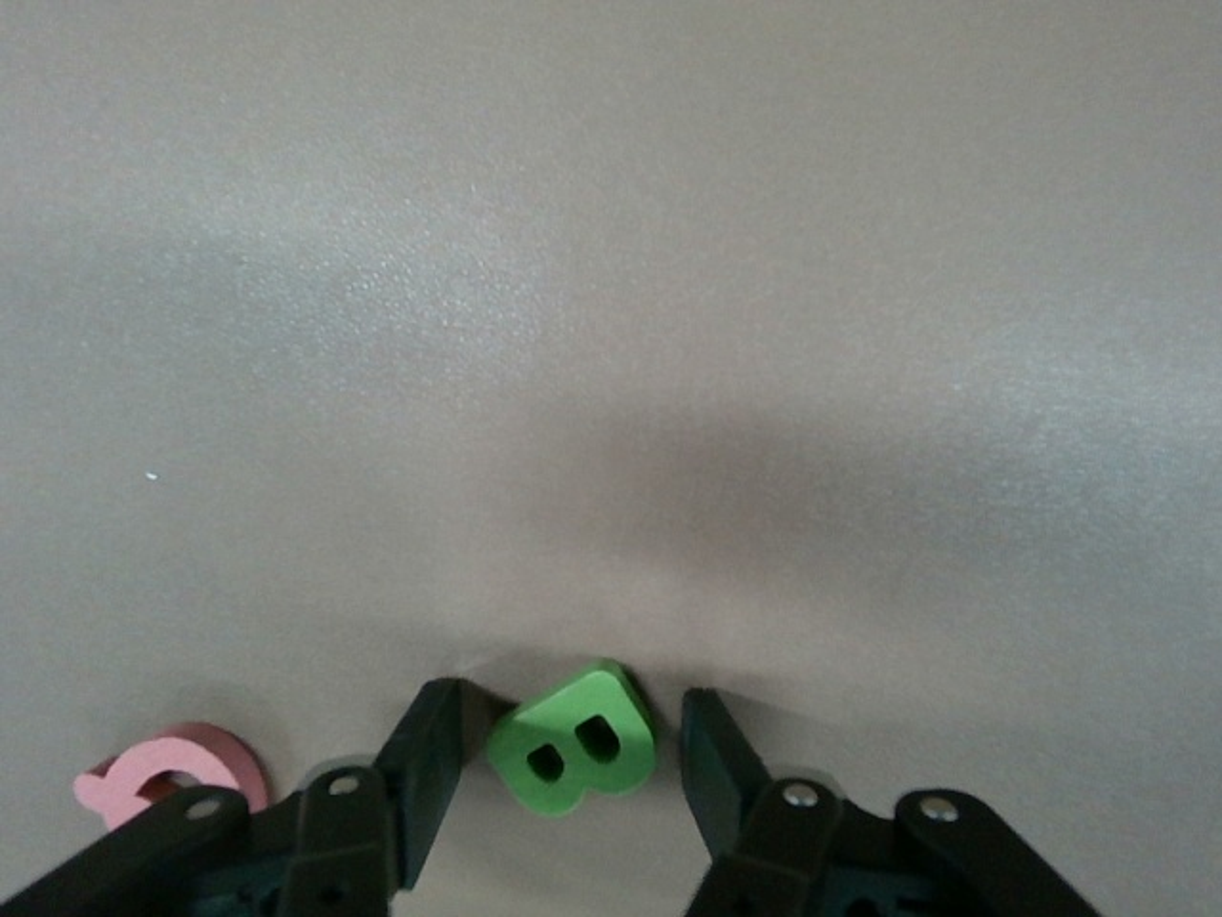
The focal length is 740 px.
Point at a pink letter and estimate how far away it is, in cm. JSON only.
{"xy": [172, 772], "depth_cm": 16.2}
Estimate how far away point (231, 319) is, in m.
0.151
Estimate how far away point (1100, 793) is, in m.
0.148
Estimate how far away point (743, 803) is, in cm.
11.2
